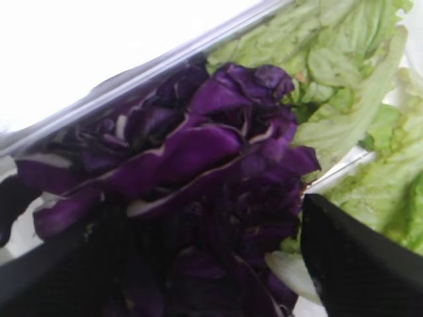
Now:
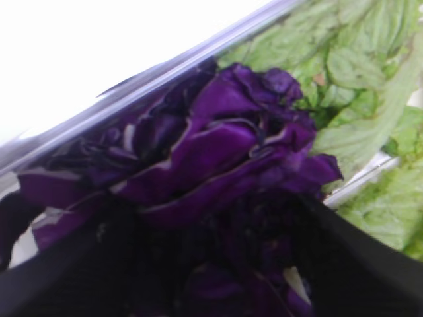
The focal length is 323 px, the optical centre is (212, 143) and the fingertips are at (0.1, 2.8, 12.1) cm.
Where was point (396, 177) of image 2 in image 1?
[372, 171]
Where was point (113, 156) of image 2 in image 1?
[106, 142]
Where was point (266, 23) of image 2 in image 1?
[252, 22]
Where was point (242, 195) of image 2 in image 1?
[227, 183]
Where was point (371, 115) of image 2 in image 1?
[348, 111]
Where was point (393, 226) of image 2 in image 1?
[367, 215]
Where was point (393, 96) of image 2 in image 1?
[369, 94]
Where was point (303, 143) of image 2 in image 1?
[285, 136]
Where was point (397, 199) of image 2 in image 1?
[372, 191]
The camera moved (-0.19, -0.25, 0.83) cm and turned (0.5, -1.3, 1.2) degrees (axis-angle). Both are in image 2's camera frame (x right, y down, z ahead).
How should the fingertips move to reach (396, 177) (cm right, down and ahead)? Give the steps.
Same point in image 1: (372, 171)
Lens distortion: small
With the camera's turn undone = (372, 171) rotated by (-0.5, 1.3, -1.2) degrees = (382, 171)
Shift in x = 382 - 396 = -14 px
Pixels from centre = 382 - 212 = 170 px
Depth = (focal length * move right - pixels from centre * move ahead) / shift = (323 * (-0.19) - 170 * 0.83) / (-14) = (-61.37 - 141.1) / (-14) = -202.47 / (-14) = 14.5 cm
Right of the camera = (x - centre x) * depth / focal length = (396 - 212) * 14.5 / 323 = 8.3 cm
Down from the camera = (y - centre y) * depth / focal length = (177 - 143) * 14.5 / 323 = 1.5 cm
From the fingertips = (right, down, depth) - fingertips = (8.3, 1.5, 14.5) - (0.1, 2.8, 12.1) = (8.2, -1.3, 2.4) cm
Between the fingers? no
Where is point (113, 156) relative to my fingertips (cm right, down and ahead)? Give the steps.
Same point in image 1: (106, 142)
Lens distortion: small
With the camera's turn undone = (106, 142) rotated by (-0.5, 1.3, -1.2) degrees = (114, 147)
Shift in y = 147 - 156 = -9 px, too small to triangulate
Depth ~ 10.3 cm
Right of the camera = (x - centre x) * depth / focal length = (113 - 212) * 10.3 / 323 = -3.2 cm
Down from the camera = (y - centre y) * depth / focal length = (156 - 143) * 10.3 / 323 = 0.4 cm
From the fingertips = (right, down, depth) - fingertips = (-3.2, 0.4, 10.3) - (0.1, 2.8, 12.1) = (-3.3, -2.4, -1.8) cm
Between the fingers? no
